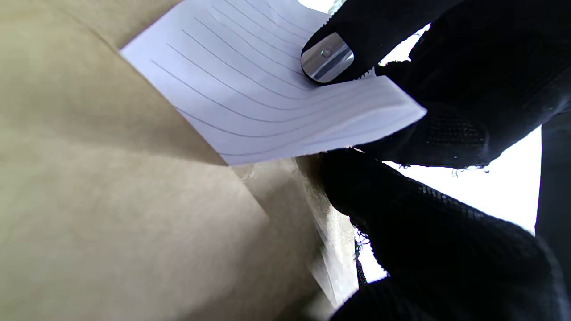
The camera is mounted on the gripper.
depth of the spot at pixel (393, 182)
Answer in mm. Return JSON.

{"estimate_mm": 77}

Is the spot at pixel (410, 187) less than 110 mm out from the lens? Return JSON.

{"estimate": true}

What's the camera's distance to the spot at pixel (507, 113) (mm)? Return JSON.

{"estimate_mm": 84}

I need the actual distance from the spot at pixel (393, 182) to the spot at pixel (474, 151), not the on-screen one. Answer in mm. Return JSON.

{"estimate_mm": 37}

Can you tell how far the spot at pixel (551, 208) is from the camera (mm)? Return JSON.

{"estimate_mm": 812}

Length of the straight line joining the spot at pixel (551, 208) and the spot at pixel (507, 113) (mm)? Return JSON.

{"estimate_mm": 1126}

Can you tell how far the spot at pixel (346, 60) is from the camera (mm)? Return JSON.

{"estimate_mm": 82}

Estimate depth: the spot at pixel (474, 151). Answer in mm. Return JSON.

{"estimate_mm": 87}

